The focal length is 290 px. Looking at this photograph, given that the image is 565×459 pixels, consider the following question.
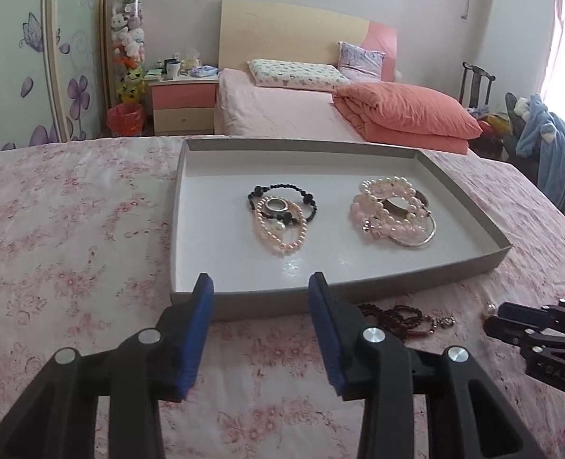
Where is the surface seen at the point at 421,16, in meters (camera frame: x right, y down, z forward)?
(1.323, -1.902, 1.898)

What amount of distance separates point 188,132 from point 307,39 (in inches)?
44.91

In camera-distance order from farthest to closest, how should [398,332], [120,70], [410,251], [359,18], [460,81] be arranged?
[460,81]
[359,18]
[120,70]
[410,251]
[398,332]

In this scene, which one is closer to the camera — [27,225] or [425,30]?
[27,225]

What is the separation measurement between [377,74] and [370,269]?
2.29 meters

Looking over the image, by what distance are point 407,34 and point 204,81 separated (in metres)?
1.87

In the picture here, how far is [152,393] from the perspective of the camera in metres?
0.06

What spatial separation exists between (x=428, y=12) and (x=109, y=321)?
10.054 feet

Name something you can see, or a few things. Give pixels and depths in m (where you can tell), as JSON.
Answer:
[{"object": "pink bed", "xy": [310, 110], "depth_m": 1.416}, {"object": "grey tray", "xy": [253, 307], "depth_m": 0.176}, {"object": "silver bangle", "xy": [395, 210]}]

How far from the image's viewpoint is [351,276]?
0.758 feet

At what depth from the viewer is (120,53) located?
1471 millimetres

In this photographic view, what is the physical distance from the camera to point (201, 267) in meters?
0.21

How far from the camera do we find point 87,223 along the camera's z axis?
227mm

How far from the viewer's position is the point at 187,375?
0.07 metres

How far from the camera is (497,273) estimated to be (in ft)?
0.83

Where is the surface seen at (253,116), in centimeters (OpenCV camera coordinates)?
(-13.0, -51.4, 125.7)

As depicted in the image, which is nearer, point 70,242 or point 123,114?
point 70,242

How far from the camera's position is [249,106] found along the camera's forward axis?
4.417 feet
